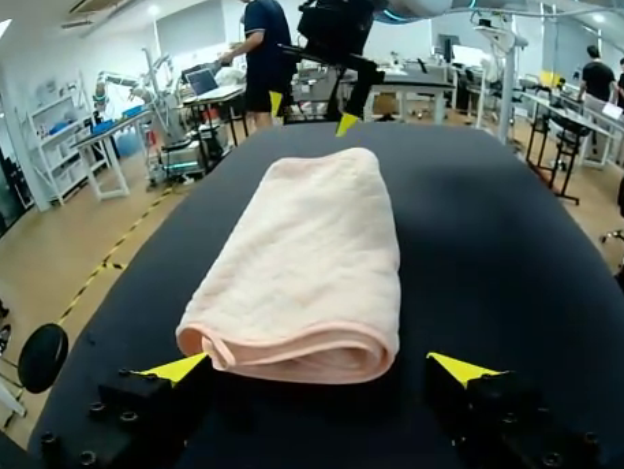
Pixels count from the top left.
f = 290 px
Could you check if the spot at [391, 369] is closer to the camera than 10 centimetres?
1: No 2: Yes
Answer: 1: No
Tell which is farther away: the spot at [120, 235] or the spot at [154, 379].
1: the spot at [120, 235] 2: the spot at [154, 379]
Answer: 1: the spot at [120, 235]
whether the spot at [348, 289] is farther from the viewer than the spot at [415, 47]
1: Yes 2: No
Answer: 2: No
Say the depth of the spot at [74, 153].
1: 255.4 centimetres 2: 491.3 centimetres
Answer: 1: 255.4 centimetres
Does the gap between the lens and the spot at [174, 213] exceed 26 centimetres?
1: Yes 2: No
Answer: 1: Yes
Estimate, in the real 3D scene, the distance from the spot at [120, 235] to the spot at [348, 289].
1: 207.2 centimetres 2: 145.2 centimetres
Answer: 1: 207.2 centimetres
